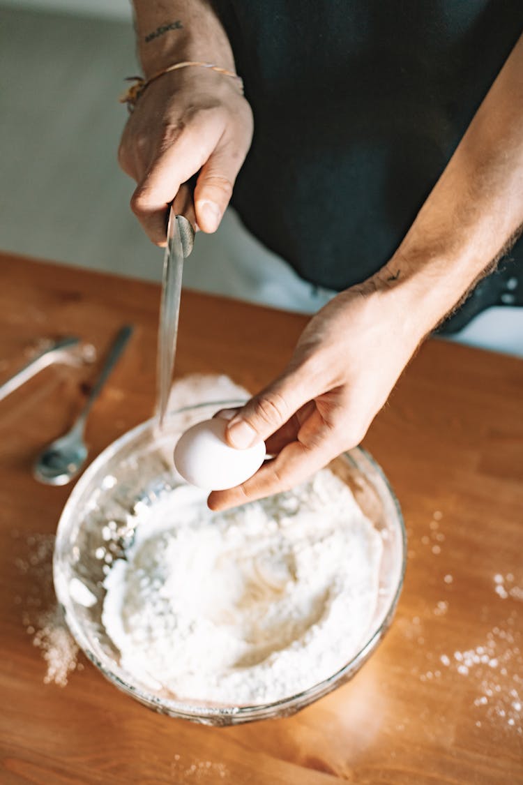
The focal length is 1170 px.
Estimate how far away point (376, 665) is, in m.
0.74
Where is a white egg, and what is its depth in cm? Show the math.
Location: (215, 457)
Edge pixels: (175, 447), (259, 468)
Apparent size = sqrt((259 - 175)^2 + (468 - 447)^2) = 87 px
True size: about 5.3 cm
Distance = focal length * true size / apparent size = 1170 * 5.3 / 87 = 71.3 cm
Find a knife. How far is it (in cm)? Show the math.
Location: (171, 303)
Edge pixels: (160, 425), (171, 205)
Apparent size = sqrt((171 - 160)^2 + (425 - 205)^2) = 220 px
True size: about 13.5 cm
Distance = focal length * true size / apparent size = 1170 * 13.5 / 220 = 71.8 cm
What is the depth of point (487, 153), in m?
0.72
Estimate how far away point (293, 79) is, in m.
0.84
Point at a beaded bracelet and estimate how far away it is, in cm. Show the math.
Location: (145, 82)
Edge pixels: (120, 96), (233, 71)
Apparent size = sqrt((233 - 120)^2 + (96 - 71)^2) = 116 px
True size: about 8.1 cm
Distance = focal length * true size / apparent size = 1170 * 8.1 / 116 = 81.7 cm
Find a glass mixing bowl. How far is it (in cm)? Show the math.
Location: (116, 526)
Edge pixels: (56, 535), (402, 582)
Apparent size = sqrt((402 - 56)^2 + (582 - 535)^2) = 349 px
True size: about 22.9 cm
Distance = focal length * true size / apparent size = 1170 * 22.9 / 349 = 76.8 cm
